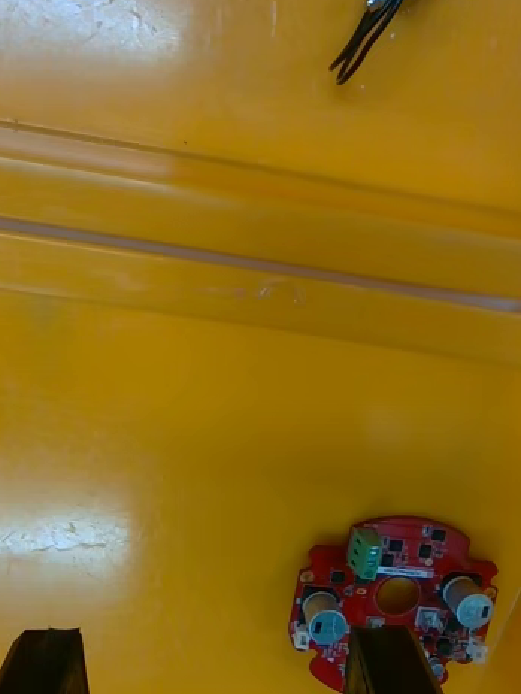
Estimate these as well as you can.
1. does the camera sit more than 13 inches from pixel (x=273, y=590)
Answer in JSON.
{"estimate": false}
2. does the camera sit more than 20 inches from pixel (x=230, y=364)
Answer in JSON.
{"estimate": false}
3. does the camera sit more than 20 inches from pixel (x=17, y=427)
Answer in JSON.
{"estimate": false}
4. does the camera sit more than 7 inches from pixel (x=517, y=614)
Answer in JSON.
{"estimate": true}
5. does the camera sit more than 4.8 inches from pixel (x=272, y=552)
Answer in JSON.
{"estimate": true}
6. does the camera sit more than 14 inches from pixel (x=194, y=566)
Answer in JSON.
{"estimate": false}
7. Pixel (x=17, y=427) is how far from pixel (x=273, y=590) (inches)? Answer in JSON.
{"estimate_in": 5.3}
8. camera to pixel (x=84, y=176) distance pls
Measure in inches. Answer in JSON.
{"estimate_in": 5.4}
